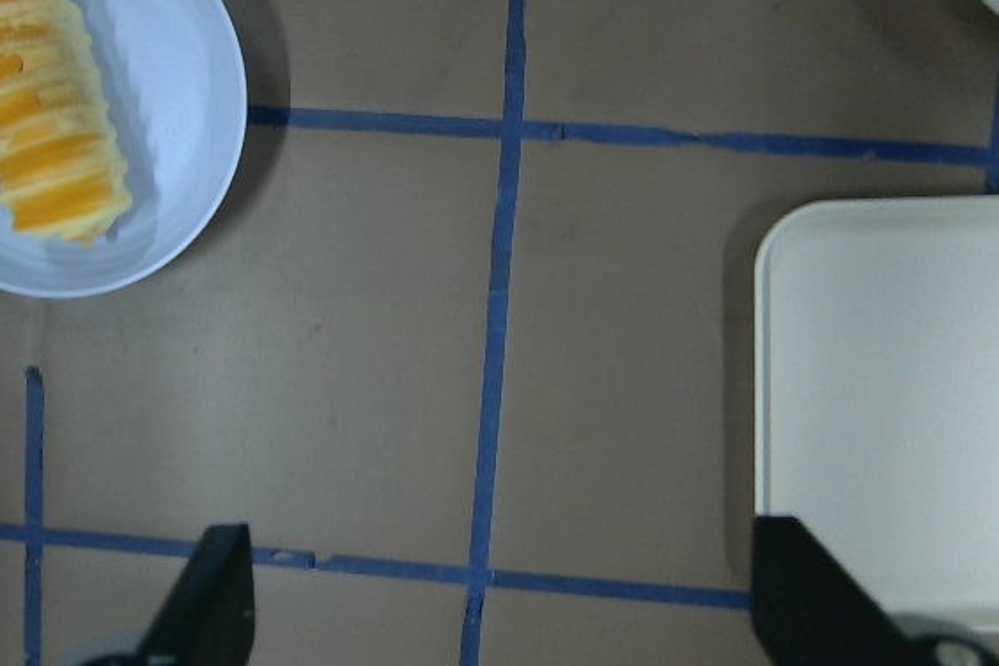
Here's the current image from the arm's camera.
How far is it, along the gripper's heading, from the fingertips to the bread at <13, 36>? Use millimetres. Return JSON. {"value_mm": 238}
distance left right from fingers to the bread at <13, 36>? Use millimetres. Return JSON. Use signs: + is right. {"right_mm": -210}
